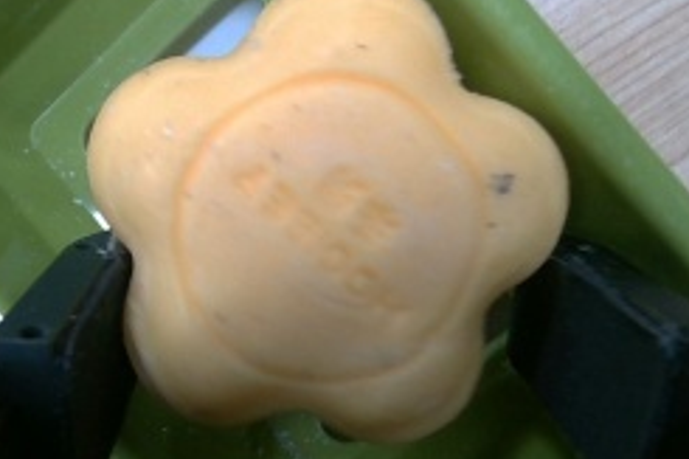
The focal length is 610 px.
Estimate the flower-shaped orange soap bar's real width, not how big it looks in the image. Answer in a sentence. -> It's about 52 mm across.
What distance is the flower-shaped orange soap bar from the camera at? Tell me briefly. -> Roughly 62 mm from the viewpoint.
